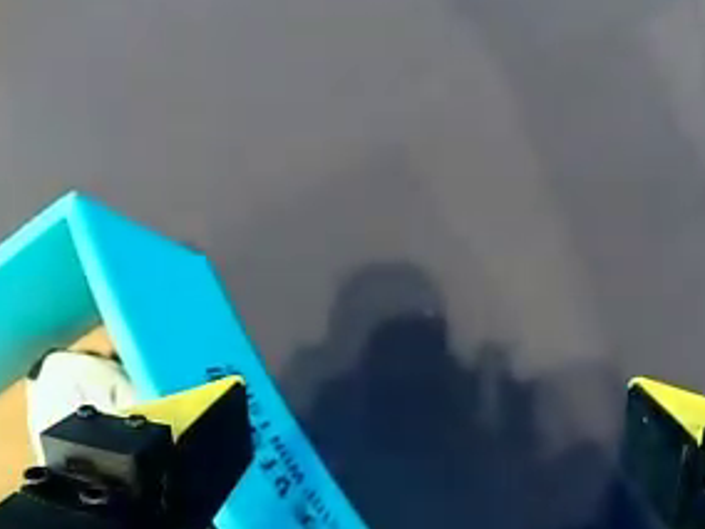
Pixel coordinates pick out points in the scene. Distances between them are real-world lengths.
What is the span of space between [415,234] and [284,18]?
0.187 meters

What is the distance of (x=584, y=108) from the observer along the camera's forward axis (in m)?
0.319

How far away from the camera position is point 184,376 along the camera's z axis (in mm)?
205

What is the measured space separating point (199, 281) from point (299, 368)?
0.256 feet

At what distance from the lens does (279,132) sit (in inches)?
13.35

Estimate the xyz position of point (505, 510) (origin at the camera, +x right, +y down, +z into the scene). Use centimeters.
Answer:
(8.6, 15.4, 28.8)

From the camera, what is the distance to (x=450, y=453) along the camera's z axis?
298mm

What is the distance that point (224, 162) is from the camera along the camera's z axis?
1.117ft

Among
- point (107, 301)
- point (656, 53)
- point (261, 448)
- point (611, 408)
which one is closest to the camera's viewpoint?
point (107, 301)

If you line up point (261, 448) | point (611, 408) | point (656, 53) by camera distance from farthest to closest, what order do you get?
point (656, 53) → point (611, 408) → point (261, 448)

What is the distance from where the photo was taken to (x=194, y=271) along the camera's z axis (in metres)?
0.300

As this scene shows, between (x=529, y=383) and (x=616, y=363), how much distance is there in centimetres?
5.7

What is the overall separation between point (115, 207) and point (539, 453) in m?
0.322

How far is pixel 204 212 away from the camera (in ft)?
1.104

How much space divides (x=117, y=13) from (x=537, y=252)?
37.7 centimetres

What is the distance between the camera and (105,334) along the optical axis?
324 mm

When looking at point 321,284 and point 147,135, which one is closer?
point 321,284

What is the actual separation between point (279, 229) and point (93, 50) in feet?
0.752

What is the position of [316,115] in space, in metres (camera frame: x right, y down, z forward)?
(-0.025, -0.097, 0.338)

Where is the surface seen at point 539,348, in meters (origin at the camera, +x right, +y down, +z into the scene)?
(0.111, 0.053, 0.301)

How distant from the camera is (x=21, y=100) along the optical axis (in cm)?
37.3

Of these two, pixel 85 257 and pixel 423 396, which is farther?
pixel 423 396

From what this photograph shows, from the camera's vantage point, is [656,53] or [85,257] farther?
[656,53]
